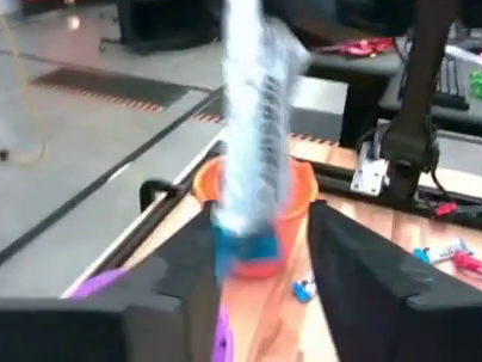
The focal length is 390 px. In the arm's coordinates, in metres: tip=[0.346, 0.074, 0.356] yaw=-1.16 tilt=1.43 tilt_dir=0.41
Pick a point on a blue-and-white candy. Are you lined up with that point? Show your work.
Blue-and-white candy: at (253, 111)
Going straight down, the gripper lands at: (267, 218)
Offset right in the image ~ -0.005 m
Offset up in the image ~ 0.003 m
Image right, in the arm's axes = (cos(yaw), sin(yaw)) = (cos(-1.16), sin(-1.16)) = (0.399, -0.917)
Image up, in the arm's axes = (-sin(yaw), cos(yaw)) = (0.917, 0.399)
Move = offset right * image right + offset up * image up = -0.005 * (0.399, -0.917) + 0.003 * (0.917, 0.399) = (0.001, 0.006) m
Goal = tip + move = (0.346, 0.074) + (0.001, 0.006) = (0.347, 0.080) m
Length of the move = sqrt(0.001**2 + 0.006**2) = 0.006 m
Lined up (within 0.02 m)? 0.006 < 0.02, so yes
